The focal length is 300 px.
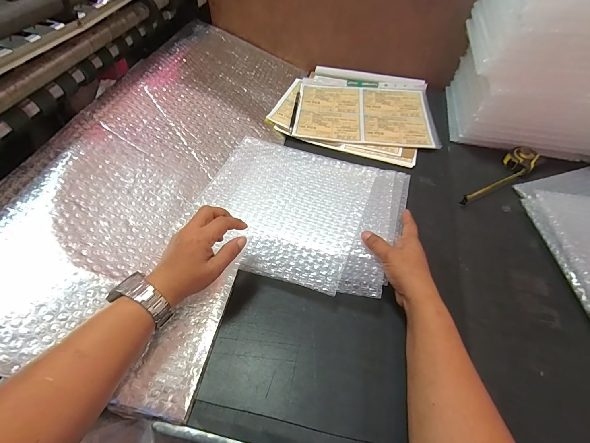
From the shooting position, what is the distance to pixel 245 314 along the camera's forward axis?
40.0 cm

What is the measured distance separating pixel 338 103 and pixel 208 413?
2.137ft

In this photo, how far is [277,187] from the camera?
19.27 inches

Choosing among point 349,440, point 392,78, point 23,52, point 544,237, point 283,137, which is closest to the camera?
point 349,440

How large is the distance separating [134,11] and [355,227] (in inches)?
21.79

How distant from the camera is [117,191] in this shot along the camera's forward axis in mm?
435

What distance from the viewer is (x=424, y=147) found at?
612 mm

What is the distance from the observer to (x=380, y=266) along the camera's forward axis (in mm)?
397

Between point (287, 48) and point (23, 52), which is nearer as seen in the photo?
point (23, 52)

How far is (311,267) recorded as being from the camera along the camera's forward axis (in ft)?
1.343

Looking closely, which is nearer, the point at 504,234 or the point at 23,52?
the point at 23,52

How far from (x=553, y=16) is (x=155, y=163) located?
637 mm

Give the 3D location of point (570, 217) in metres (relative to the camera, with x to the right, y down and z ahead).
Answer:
(0.417, -0.006, 0.450)

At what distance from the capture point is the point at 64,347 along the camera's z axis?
0.891 ft

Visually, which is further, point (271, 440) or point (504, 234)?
point (504, 234)

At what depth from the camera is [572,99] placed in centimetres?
50.2

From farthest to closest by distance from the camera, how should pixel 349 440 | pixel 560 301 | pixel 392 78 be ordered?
pixel 392 78
pixel 560 301
pixel 349 440

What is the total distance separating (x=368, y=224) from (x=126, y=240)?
0.339m

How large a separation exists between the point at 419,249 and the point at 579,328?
23.3 cm

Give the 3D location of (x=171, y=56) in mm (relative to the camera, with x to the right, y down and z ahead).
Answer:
(-263, -352, 634)

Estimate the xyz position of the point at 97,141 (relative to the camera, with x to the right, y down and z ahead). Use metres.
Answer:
(-0.309, -0.124, 0.464)

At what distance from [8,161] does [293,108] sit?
0.514m

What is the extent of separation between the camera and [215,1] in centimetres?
73.5
